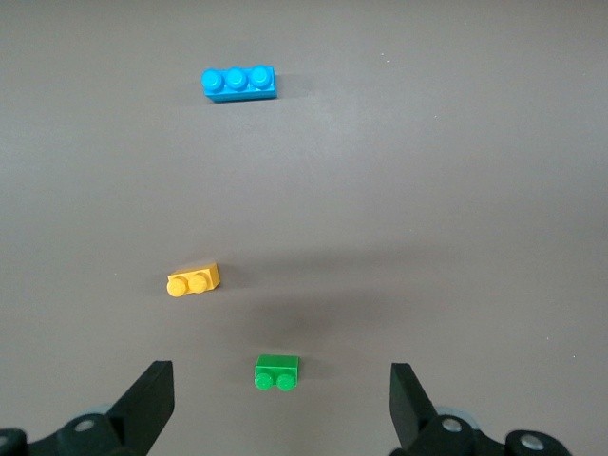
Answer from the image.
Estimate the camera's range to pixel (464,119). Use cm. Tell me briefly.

Roughly 52.4cm from the viewpoint.

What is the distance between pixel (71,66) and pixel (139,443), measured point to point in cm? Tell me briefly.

approx 58.2cm

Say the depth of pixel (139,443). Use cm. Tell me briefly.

I'd estimate 11.9cm.

